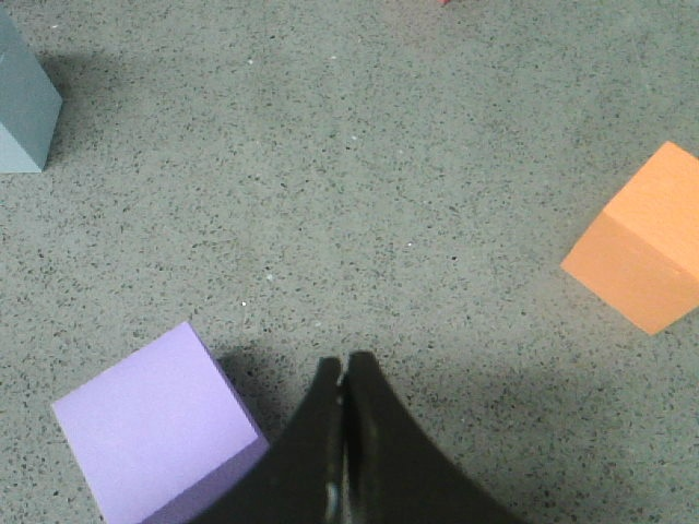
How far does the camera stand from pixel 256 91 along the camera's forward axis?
372mm

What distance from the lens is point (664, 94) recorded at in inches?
14.70

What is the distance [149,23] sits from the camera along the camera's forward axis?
1.317 ft

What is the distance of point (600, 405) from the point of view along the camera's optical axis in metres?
0.276

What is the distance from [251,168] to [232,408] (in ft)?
0.564

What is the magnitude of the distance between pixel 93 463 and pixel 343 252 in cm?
16.5

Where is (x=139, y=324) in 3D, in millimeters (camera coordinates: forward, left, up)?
(294, 113, -41)

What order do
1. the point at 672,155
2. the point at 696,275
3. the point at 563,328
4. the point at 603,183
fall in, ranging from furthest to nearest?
the point at 603,183, the point at 563,328, the point at 672,155, the point at 696,275

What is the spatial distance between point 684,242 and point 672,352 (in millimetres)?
73

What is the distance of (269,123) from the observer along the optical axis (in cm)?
35.9

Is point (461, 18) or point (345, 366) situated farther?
point (461, 18)

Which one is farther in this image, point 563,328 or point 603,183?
point 603,183

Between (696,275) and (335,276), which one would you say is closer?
(696,275)

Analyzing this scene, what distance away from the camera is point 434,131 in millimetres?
357

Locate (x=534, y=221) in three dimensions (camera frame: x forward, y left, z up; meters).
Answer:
(0.326, -0.114, 0.017)

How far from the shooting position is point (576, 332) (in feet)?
0.965

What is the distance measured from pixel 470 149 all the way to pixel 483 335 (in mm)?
126

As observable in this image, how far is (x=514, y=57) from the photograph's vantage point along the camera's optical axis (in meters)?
0.388

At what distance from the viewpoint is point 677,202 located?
25.9cm

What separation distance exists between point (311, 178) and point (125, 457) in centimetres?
19.2

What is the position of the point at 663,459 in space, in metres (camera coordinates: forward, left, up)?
(0.265, -0.155, -0.103)

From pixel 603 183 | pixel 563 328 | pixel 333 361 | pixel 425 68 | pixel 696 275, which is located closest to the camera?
pixel 333 361

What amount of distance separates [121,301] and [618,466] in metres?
0.271
